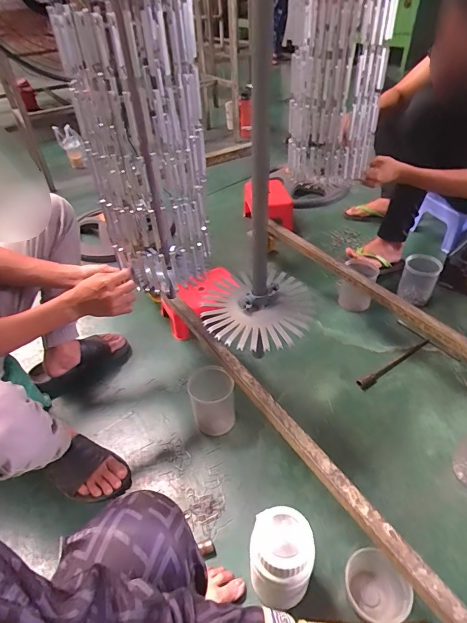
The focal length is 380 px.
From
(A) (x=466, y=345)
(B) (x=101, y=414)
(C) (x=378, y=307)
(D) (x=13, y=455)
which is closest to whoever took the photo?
(D) (x=13, y=455)

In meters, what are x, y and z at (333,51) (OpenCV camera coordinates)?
(0.224, -0.582, 0.859)

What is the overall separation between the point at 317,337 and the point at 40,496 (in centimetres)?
78.2

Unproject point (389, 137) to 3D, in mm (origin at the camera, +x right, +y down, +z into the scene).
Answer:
(510, -567, 1250)

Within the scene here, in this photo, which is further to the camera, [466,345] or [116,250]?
[466,345]

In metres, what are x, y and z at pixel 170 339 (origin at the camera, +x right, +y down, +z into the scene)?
(-0.188, 0.083, 1.146)

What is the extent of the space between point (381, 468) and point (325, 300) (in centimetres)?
57.6

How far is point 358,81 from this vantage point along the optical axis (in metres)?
0.898

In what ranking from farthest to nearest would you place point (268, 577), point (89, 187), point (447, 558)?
point (89, 187) → point (447, 558) → point (268, 577)

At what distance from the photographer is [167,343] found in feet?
3.710

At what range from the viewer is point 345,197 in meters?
1.860

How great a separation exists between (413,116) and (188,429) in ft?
3.686

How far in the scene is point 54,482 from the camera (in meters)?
0.785

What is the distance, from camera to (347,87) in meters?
0.913

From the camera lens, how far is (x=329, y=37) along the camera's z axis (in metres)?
0.876

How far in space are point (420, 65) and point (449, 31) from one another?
19.9 cm

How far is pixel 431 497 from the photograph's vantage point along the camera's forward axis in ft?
2.585

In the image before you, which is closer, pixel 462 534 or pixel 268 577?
pixel 268 577

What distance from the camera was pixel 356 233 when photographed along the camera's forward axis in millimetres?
1606

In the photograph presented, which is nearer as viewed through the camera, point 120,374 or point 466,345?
point 466,345

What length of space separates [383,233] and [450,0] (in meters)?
0.647

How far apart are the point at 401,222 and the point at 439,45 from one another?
0.506m

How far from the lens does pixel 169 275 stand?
84.8 cm
